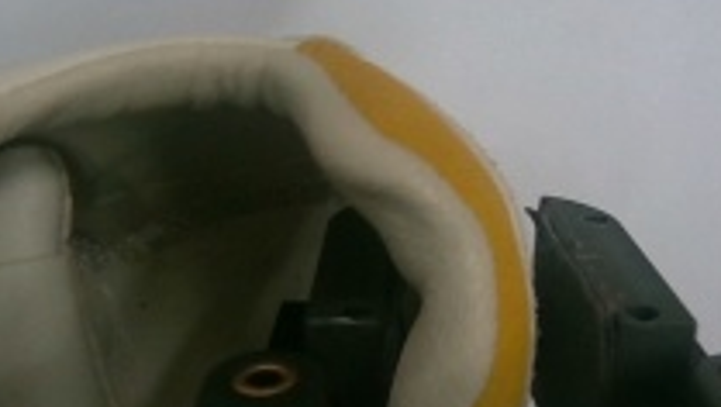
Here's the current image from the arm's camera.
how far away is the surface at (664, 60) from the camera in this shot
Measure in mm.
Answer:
The depth is 141 mm.
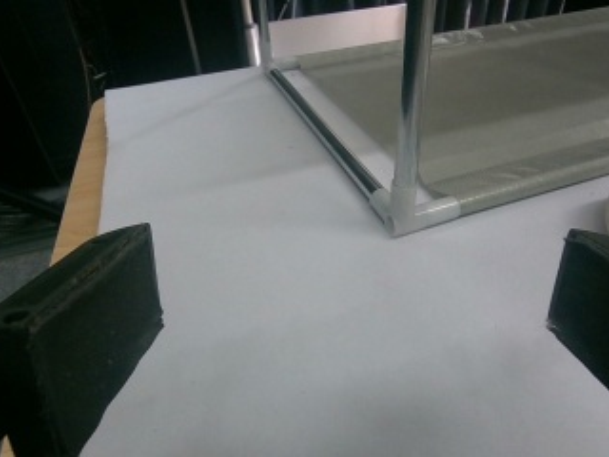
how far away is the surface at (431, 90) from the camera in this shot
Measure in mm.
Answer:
The depth is 328 mm.
